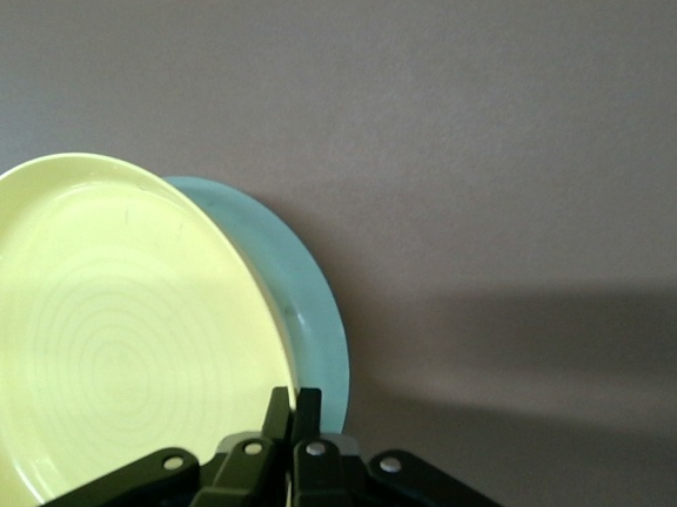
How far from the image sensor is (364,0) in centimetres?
19.1

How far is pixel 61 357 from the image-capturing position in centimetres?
20.5

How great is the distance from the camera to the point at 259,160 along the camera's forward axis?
0.694 feet

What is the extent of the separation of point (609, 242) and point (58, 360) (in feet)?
0.78

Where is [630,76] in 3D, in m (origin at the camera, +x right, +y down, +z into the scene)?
(0.104, -0.063, 0.162)

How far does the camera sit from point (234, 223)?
0.20 m

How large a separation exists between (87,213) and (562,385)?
0.20 meters

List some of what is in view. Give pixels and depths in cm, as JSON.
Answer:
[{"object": "yellow plate", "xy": [105, 333], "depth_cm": 19.6}, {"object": "green plate", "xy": [309, 309], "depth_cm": 19.2}]

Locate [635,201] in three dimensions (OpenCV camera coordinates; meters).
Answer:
(0.107, -0.019, 0.164)

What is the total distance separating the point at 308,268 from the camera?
7.86 inches

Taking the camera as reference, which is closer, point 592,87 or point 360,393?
point 592,87

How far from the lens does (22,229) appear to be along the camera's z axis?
0.20m

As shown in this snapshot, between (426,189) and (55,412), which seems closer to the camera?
(426,189)

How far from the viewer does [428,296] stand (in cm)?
19.0

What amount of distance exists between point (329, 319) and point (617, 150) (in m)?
0.13

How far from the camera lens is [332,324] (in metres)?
0.20

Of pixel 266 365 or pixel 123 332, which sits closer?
pixel 266 365

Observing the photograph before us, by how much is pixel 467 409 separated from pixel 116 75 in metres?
0.24
